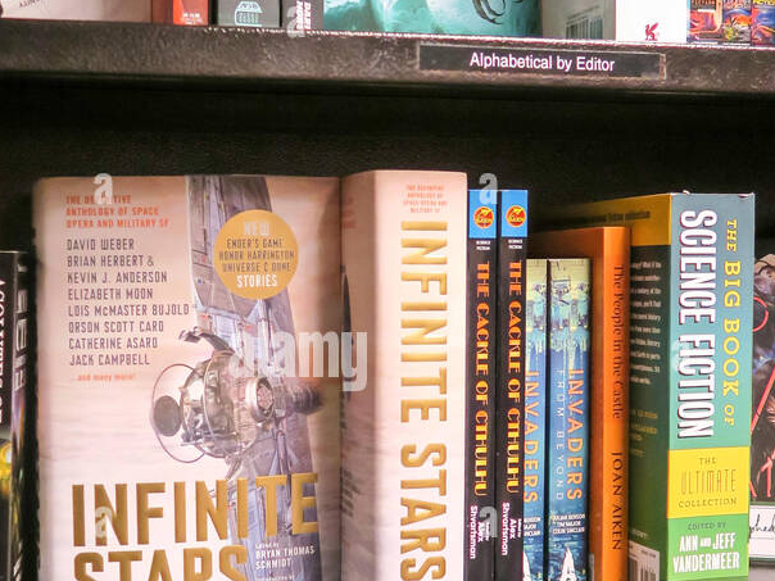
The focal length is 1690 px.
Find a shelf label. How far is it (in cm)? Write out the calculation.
Location: (542, 60)
Opposite edges: (418, 57), (662, 64)
Apparent span = √((662 − 418)² + (64 − 57)²) = 244 px
True span ≈ 12.1 cm
Distance = focal length × true span / apparent span = 1690 × 12.1 / 244 = 83.8 cm
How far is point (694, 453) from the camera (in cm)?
91.2
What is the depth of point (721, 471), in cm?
91.8
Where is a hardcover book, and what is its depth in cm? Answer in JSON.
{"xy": [189, 399], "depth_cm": 91.2}
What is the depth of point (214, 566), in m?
0.92
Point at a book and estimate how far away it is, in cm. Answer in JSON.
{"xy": [404, 402], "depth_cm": 88.0}
